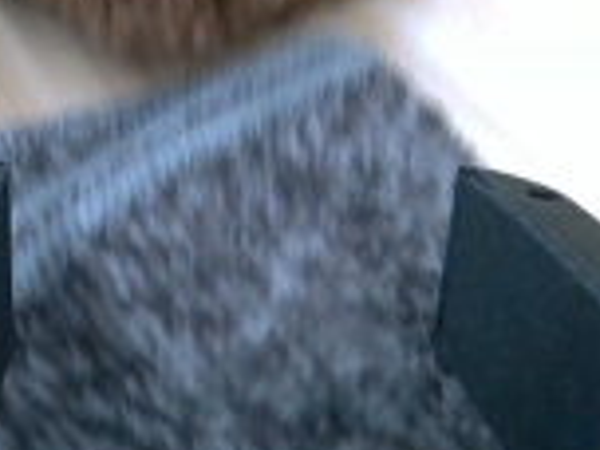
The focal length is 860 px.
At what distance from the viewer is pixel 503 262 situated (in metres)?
0.094

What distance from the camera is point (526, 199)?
3.82 inches

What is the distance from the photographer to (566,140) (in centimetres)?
14.8

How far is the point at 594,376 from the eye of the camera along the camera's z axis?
0.079 metres

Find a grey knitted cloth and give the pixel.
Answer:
(258, 341)

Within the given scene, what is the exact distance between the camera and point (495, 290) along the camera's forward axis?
3.75 inches

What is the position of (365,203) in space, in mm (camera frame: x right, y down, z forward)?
(9, -3, 128)

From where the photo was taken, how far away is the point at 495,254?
0.313ft

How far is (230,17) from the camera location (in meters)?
0.161

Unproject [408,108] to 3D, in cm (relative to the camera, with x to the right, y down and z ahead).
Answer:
(1.6, -1.8, 13.7)

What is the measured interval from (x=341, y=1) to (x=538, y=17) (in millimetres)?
35

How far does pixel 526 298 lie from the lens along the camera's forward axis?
8.9 centimetres

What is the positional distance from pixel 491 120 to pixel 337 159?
31mm

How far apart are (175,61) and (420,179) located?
59mm

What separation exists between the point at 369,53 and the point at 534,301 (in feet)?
0.252
